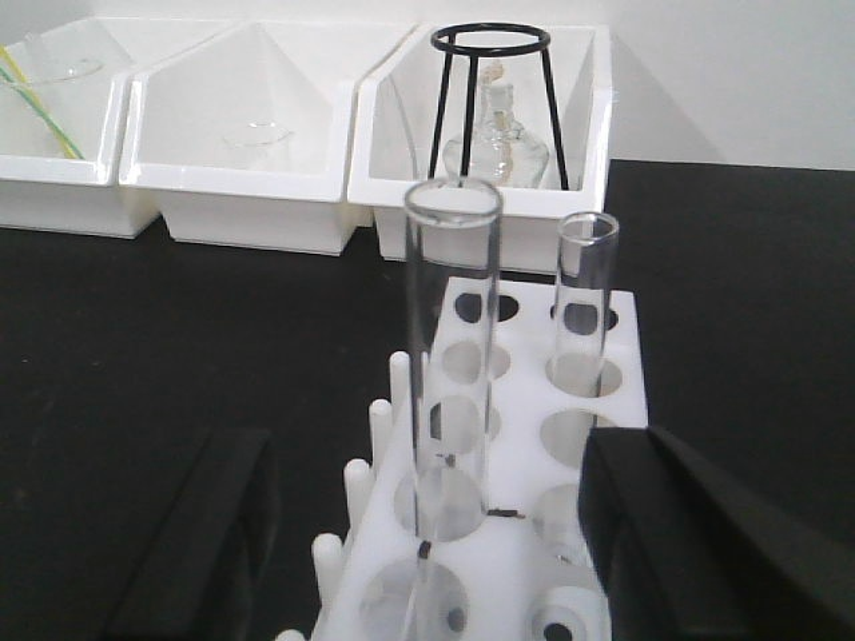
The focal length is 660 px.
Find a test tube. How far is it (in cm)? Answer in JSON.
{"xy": [585, 233], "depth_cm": 17.8}
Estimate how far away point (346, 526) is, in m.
0.271
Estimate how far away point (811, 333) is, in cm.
37.6
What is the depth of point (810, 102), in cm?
54.0
